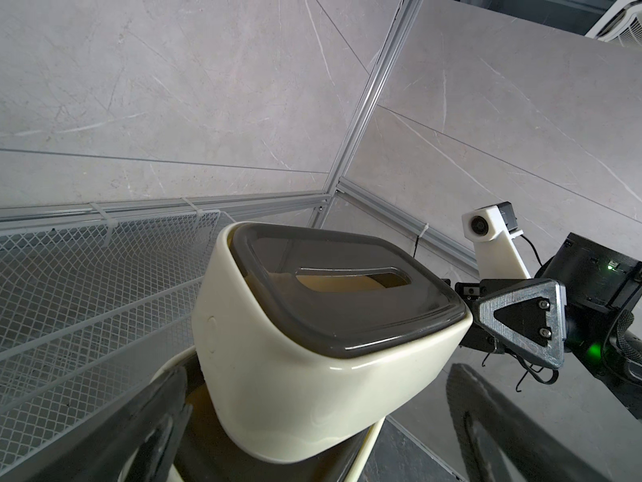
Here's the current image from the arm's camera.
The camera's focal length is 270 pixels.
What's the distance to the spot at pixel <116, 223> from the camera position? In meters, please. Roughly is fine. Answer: 0.28
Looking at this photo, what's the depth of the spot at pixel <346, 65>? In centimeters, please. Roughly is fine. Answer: 55
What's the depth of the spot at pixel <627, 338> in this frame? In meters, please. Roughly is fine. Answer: 0.27
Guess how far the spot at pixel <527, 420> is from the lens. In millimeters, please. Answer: 69
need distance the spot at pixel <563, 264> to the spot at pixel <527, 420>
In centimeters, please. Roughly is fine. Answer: 29
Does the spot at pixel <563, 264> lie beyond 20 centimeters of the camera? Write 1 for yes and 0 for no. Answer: 1
